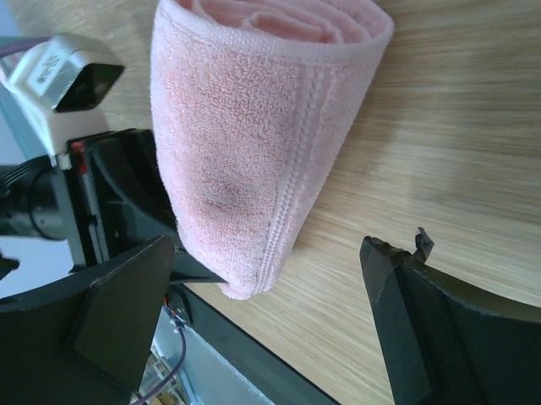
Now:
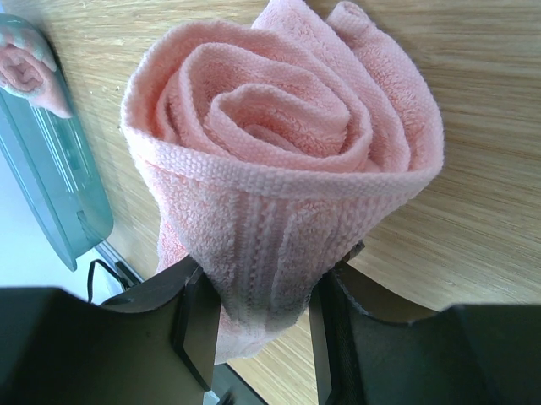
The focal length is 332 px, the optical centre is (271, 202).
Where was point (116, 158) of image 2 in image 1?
hidden
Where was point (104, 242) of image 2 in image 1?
hidden
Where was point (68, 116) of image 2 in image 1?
hidden
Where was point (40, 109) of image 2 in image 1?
hidden
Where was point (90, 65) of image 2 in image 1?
hidden
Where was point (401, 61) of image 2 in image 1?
out of view
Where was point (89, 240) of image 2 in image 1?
hidden
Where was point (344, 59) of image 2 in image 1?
out of view
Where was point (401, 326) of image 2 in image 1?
on the gripper
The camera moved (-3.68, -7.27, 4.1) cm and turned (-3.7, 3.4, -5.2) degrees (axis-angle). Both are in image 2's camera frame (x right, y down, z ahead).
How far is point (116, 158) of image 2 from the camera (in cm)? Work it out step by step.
Same point in image 1: hidden, so can't triangulate
Depth by eye: about 38.7 cm
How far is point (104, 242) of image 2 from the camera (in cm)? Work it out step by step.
Same point in image 1: hidden, so can't triangulate
Depth by eye: about 64.2 cm
